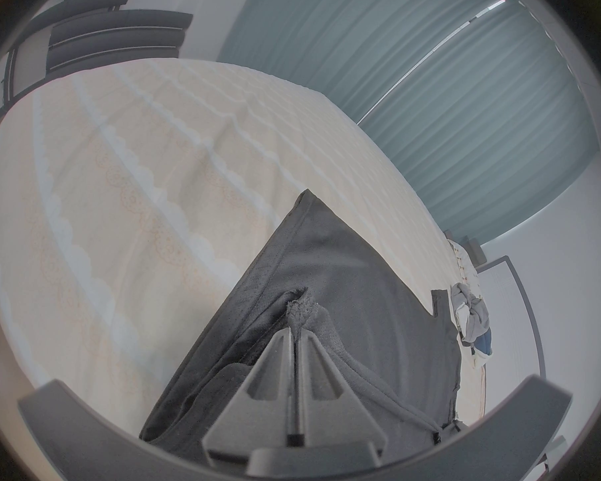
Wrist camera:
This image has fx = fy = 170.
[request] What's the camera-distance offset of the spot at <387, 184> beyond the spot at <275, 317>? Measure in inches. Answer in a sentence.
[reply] It's 17.5 inches deeper.
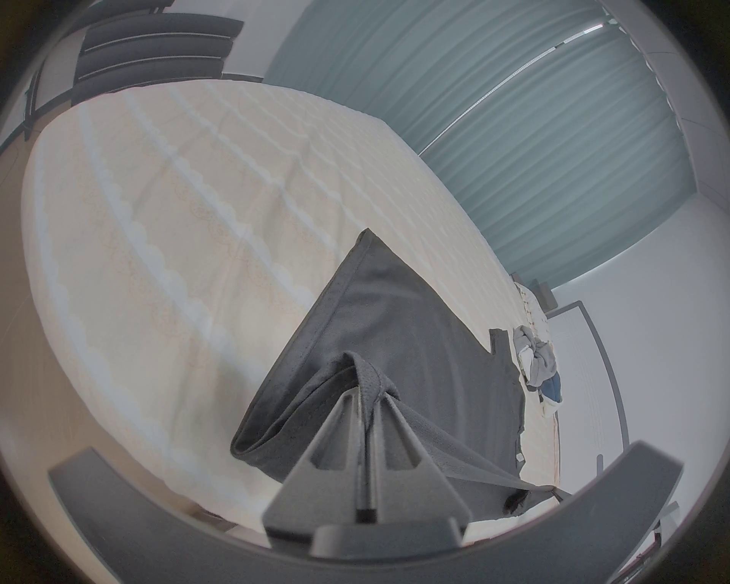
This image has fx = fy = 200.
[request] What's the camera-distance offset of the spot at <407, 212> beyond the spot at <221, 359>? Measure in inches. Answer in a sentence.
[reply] It's 12.5 inches deeper.
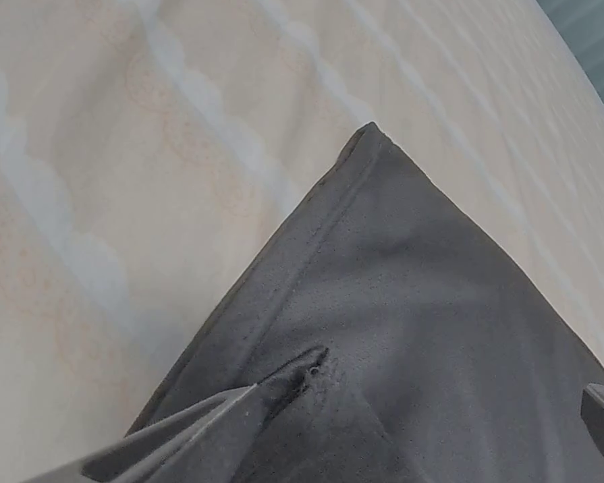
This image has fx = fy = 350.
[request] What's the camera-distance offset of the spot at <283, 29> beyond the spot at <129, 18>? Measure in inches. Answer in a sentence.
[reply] It's 1.8 inches deeper.
